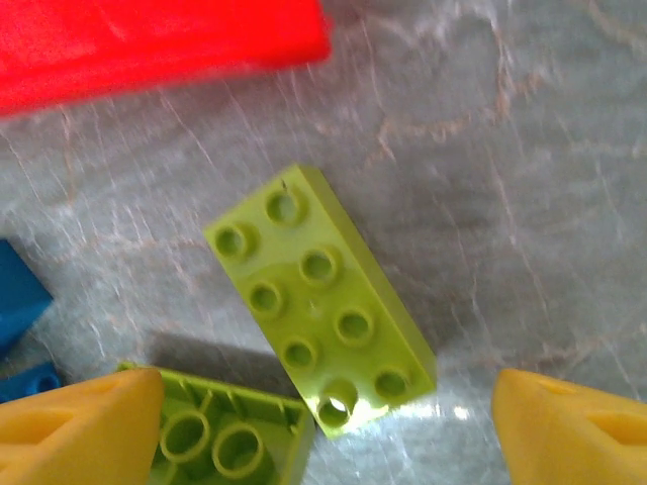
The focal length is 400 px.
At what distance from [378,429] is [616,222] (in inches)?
3.34

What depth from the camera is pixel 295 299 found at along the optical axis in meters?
0.098

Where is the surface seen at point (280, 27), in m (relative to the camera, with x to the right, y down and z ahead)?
(-0.009, -0.041, 0.075)

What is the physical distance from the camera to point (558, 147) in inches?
3.78

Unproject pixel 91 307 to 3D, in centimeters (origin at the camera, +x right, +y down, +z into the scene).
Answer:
(-8.4, 2.4, 13.9)

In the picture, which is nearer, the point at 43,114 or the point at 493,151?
the point at 493,151

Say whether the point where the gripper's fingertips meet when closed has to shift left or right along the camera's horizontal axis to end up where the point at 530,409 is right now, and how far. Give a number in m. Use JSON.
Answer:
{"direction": "right", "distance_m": 0.040}

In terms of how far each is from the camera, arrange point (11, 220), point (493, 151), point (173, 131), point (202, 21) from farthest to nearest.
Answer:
point (11, 220)
point (173, 131)
point (493, 151)
point (202, 21)

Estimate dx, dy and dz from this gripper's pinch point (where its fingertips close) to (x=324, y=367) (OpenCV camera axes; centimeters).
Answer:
(-0.1, -0.3, 0.5)

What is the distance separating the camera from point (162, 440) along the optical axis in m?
0.108

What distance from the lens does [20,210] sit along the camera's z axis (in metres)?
0.142

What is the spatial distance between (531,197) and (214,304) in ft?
0.318

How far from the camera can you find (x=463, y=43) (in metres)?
0.099

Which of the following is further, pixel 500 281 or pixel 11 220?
pixel 11 220

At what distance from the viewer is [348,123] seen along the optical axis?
10.8cm

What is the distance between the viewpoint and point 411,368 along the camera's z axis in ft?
0.304

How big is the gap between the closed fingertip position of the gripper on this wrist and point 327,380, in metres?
0.006

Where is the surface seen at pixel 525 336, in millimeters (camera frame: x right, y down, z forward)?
(52, 26, 103)

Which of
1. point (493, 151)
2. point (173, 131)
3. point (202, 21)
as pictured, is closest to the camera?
point (202, 21)

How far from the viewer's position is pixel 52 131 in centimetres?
13.4

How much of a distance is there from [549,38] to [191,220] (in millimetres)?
110

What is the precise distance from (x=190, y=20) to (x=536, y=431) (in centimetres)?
10.5

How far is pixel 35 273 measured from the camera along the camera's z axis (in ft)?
0.473

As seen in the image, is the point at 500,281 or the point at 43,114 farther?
the point at 43,114

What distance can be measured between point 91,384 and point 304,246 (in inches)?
2.13

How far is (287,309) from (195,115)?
0.218 ft

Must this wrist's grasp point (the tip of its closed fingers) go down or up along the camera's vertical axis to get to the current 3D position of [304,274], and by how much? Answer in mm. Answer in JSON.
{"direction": "up", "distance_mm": 27}
